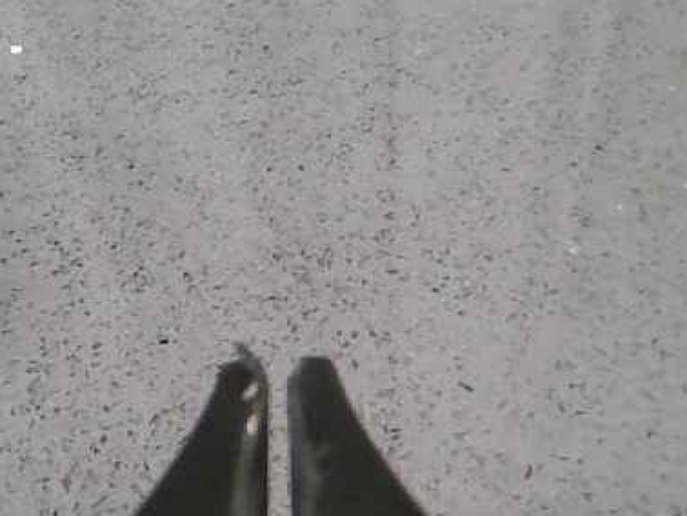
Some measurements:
Point <597, 168> — depth? -> approx. 31.5 centimetres
Point <375, 355> — depth? -> approx. 26.6 centimetres
Point <578, 515> — depth? -> approx. 23.2 centimetres
Point <444, 400> — depth? -> approx. 25.5 centimetres
Point <306, 377> — depth? -> approx. 11.0 centimetres
Point <420, 346> — depth? -> approx. 26.7 centimetres
Point <444, 400> and point <375, 355>: distance? -> approx. 2.4 centimetres
Is point <126, 126> in excess of 77 centimetres from the lens? True or false? -> false
